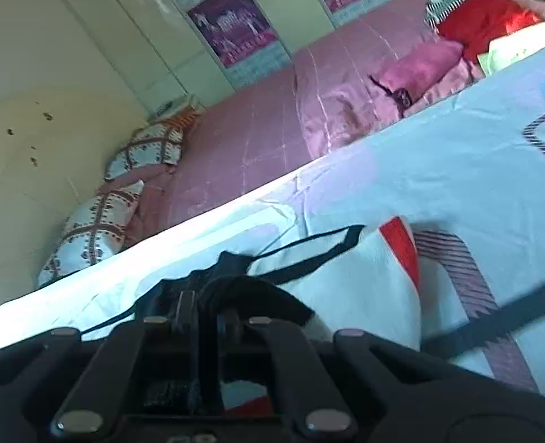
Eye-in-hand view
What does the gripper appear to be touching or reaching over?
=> It is over a bunched pile of white and dark fabric, but it isn't clear whether it has hold of any of it.
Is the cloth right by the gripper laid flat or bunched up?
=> It is bunched up.
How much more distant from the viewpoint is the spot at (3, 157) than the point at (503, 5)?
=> 38cm.
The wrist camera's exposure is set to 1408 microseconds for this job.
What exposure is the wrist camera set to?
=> The wrist camera's exposure is set to 1408 microseconds.
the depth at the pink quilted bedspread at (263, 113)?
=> 171cm.
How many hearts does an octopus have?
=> An octopus has three hearts.
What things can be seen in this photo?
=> Black gripper, white and dark fabric, pale blue-white surface, pink bedspread, patterned cushions, pink and red fabric items
